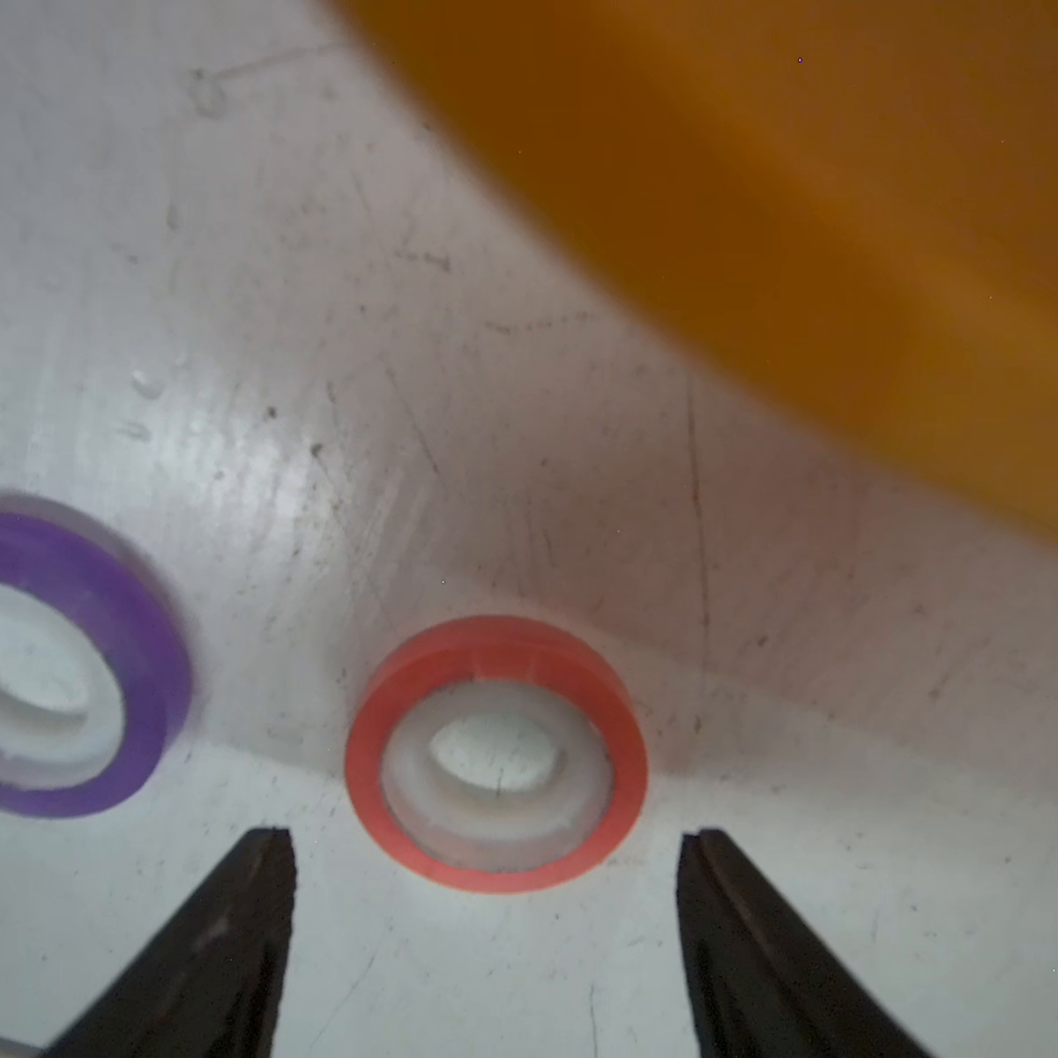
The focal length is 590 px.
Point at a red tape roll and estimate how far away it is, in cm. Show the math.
Location: (475, 648)
Edges: (346, 754), (646, 754)
Span in the image = 646 − 346 = 300 px
Physical span ≈ 5.3 cm
Distance = focal length × physical span / span in the image = 590 × 5.3 / 300 = 10.4 cm
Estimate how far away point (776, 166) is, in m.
0.072
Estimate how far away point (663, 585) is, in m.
0.096
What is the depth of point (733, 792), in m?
0.111
